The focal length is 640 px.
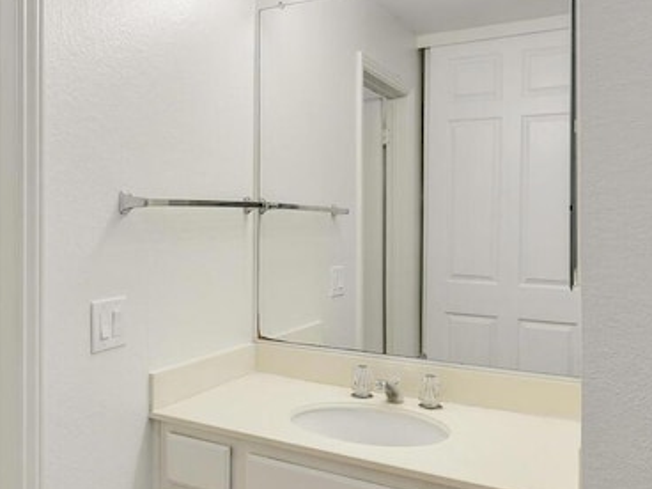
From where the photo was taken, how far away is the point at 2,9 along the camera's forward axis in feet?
4.13

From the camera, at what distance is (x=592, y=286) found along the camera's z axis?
1096 mm

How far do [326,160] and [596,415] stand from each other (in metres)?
1.20

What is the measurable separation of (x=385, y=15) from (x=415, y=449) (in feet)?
4.09

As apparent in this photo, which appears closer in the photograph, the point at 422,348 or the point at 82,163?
the point at 82,163

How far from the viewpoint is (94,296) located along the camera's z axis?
147cm

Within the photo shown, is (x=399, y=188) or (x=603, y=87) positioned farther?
(x=399, y=188)

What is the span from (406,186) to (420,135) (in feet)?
0.52

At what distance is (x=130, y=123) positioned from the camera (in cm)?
156

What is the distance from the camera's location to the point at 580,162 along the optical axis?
110 centimetres

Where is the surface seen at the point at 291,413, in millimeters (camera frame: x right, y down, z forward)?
(-99, 452, 1744)

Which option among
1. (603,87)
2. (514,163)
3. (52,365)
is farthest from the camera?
(514,163)

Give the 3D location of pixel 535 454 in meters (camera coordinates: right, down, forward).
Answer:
(0.45, 0.46, 1.52)

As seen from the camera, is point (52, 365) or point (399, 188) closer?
point (52, 365)

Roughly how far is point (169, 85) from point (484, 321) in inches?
43.3

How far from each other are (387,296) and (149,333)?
0.74 meters

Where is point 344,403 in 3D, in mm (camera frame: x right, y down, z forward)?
(44, 445, 1852)

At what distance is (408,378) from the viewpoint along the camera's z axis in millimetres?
1935

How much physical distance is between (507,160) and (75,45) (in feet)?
3.84

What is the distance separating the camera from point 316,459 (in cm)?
149

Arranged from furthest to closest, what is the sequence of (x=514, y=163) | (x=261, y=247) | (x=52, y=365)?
(x=261, y=247)
(x=514, y=163)
(x=52, y=365)

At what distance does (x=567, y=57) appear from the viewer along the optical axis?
5.77 feet

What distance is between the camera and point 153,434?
1699 millimetres
